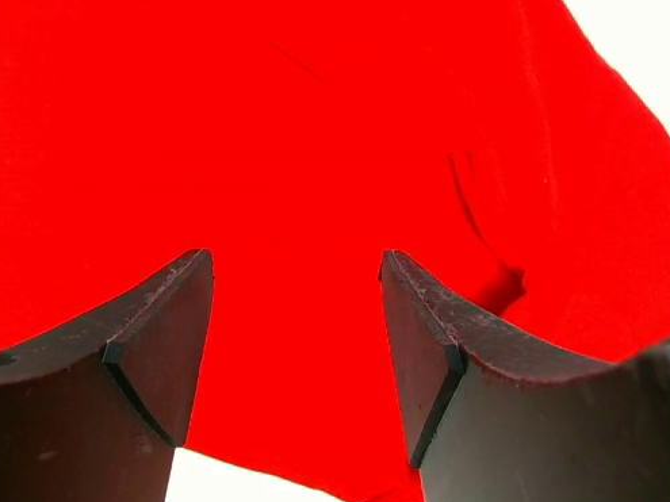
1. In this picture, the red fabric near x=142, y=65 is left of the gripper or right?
Left, judging by the image.
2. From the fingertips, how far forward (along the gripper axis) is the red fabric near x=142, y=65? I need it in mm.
Still 125 millimetres.
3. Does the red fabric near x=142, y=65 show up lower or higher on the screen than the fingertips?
The red fabric near x=142, y=65 is higher in the picture.
